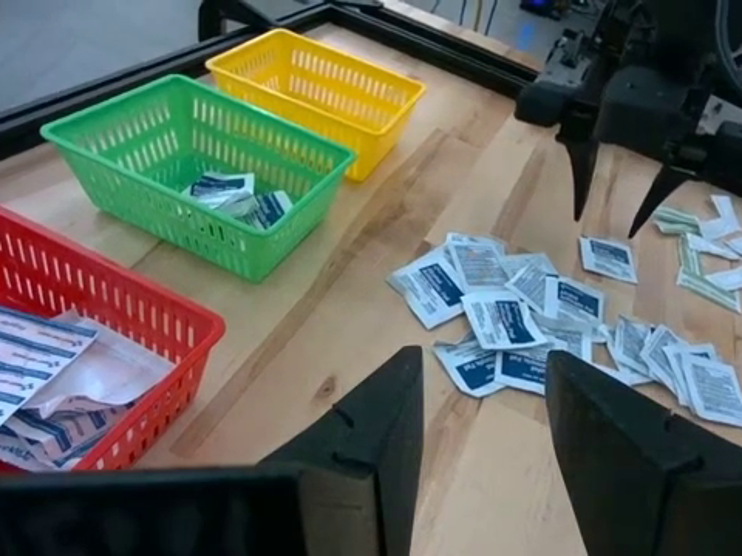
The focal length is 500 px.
In this image, the yellow basket at (350, 99) sits on the gripper's left.
The straight-line distance between the gripper tips and the red basket at (16, 264) is 26.9 centimetres.
The z-distance from the camera to the yellow basket at (350, 99) is 47.9 centimetres.
